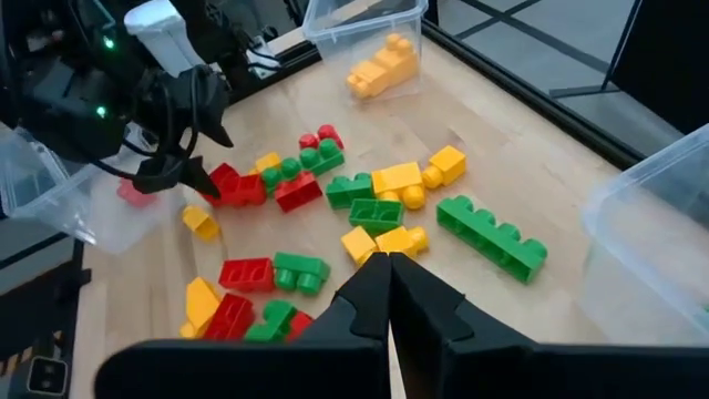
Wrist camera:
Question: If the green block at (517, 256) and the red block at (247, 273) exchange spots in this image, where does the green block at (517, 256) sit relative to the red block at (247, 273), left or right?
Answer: left

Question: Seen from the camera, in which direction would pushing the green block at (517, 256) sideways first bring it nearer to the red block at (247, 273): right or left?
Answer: left

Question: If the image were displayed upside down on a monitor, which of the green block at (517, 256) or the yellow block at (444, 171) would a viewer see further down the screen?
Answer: the yellow block

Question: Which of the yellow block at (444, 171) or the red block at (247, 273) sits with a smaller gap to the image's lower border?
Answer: the red block

